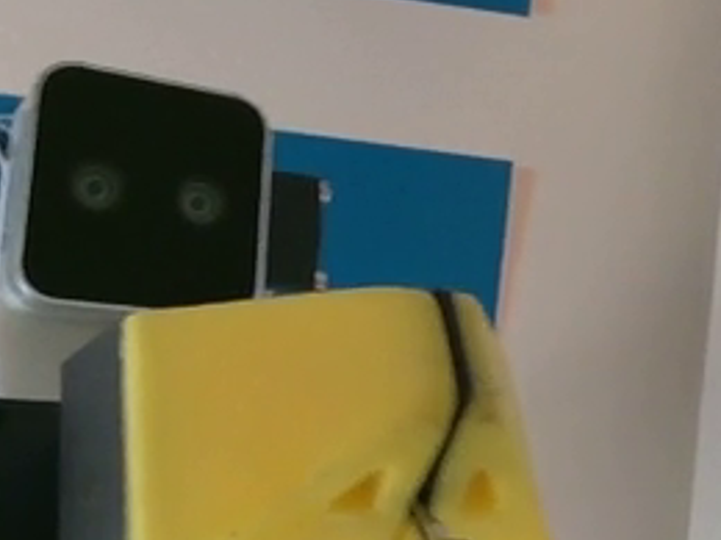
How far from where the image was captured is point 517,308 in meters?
0.77

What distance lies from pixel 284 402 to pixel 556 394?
2.215 feet

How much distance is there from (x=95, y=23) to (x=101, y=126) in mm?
623

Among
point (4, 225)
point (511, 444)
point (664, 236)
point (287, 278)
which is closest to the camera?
point (511, 444)

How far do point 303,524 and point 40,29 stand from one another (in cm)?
73.4

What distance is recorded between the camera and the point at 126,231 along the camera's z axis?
0.19 metres

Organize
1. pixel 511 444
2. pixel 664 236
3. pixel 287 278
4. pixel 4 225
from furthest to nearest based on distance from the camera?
pixel 664 236 → pixel 287 278 → pixel 4 225 → pixel 511 444

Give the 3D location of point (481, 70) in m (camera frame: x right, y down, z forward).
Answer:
(0.088, -0.144, 0.783)

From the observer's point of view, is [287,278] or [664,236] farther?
[664,236]

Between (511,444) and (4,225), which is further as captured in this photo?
(4,225)

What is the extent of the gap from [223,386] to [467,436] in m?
0.03

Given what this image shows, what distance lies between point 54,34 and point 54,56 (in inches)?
0.62

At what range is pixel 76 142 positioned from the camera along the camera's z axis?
19.1cm

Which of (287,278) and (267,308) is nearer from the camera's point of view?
(267,308)

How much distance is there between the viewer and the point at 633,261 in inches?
30.35

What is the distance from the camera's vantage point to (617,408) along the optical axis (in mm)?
762

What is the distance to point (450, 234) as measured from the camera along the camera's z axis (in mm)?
772

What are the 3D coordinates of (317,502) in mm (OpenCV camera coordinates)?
(-4, 22, 105)

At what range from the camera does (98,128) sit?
0.635ft

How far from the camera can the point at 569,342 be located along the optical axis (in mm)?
766

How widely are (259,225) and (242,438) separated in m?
0.10

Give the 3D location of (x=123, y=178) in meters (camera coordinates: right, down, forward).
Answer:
(-0.040, -0.016, 0.193)

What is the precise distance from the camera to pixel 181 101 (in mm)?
201
